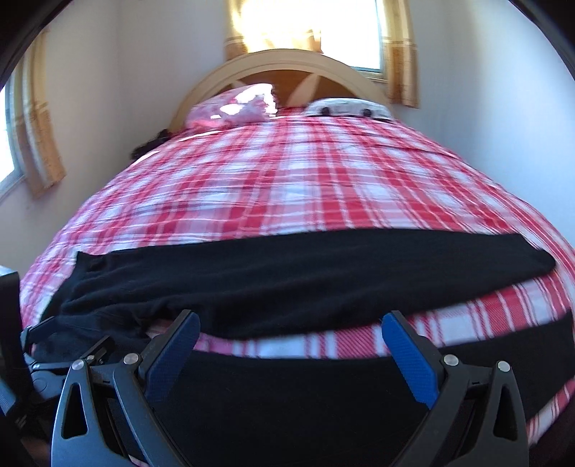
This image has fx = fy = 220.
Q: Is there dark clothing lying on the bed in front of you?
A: Yes, there is.
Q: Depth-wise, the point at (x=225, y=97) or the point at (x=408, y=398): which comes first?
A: The point at (x=408, y=398).
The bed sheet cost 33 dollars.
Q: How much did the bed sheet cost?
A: The bed sheet cost 33 dollars.
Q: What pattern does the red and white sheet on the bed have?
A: A checked, plaid-like pattern
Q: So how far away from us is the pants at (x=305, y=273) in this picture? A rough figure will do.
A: ~235 mm.
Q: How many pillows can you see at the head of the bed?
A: There are two pillows.
